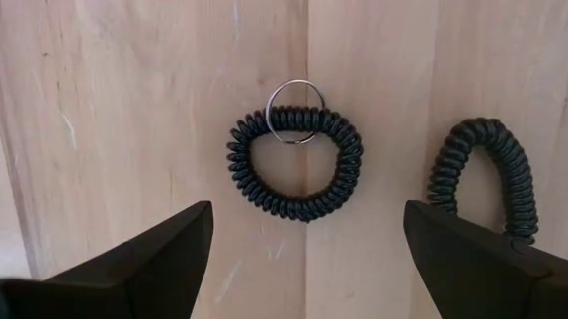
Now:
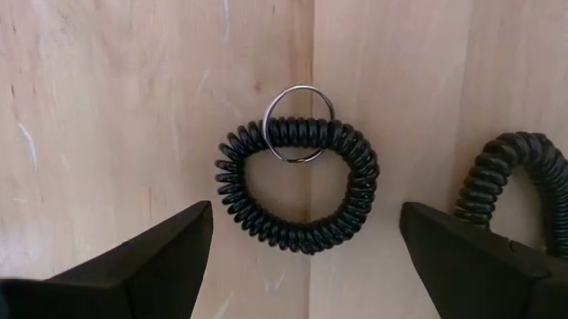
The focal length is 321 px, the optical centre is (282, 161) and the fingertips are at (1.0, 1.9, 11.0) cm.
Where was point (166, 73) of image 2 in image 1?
[186, 71]
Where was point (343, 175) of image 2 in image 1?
[333, 154]
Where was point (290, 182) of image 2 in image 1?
[289, 159]
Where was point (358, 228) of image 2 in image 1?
[346, 199]
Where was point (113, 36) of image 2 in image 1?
[142, 40]
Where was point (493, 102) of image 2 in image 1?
[457, 93]
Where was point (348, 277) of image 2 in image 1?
[339, 241]
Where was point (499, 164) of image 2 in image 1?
[462, 144]
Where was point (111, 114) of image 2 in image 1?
[139, 106]
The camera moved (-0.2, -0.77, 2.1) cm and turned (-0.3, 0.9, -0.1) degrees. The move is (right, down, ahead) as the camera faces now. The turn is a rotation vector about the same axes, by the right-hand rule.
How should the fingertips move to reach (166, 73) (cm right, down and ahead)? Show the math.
Match in image 1: (186, 71)
Lens distortion: small
Corrected for the turn = (186, 71) rotated by (0.3, -0.9, 0.1) degrees = (180, 69)
Shift in x = 180 - 166 = 14 px
Pixels from centre = 180 - 282 = -102 px
Depth = (focal length * move right - pixels from centre * move ahead) / shift = (321 * (-0.2) - (-102) * 2.1) / 14 = (-64.2 - (-214.2)) / 14 = 150 / 14 = 10.7 cm
Right of the camera = (x - centre x) * depth / focal length = (166 - 282) * 10.7 / 321 = -3.9 cm
Down from the camera = (y - centre y) * depth / focal length = (73 - 161) * 10.7 / 321 = -2.9 cm
Offset = (right, down, depth) - fingertips = (-3.9, -2.9, 10.7) - (1.0, 1.9, 11.0) = (-4.9, -4.8, -0.3) cm
Would closing now pinch that exact spot? no
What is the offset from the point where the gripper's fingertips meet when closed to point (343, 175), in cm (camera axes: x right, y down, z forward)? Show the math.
Match in image 1: (333, 154)
Lens distortion: small
Corrected for the turn = (333, 154) rotated by (0.3, -0.9, 0.1) degrees = (328, 152)
Shift in y = 152 - 175 = -23 px
Pixels from centre = 152 - 161 = -9 px
Depth = (focal length * move down - pixels from centre * move ahead) / shift = (321 * (-0.77) - (-9) * 2.1) / (-23) = (-247.17 - (-18.9)) / (-23) = -228.27 / (-23) = 9.9 cm
Right of the camera = (x - centre x) * depth / focal length = (343 - 282) * 9.9 / 321 = 1.9 cm
Down from the camera = (y - centre y) * depth / focal length = (175 - 161) * 9.9 / 321 = 0.4 cm
Offset = (right, down, depth) - fingertips = (1.9, 0.4, 9.9) - (1.0, 1.9, 11.0) = (0.9, -1.5, -1.1) cm
Would closing now pinch that exact spot? maybe
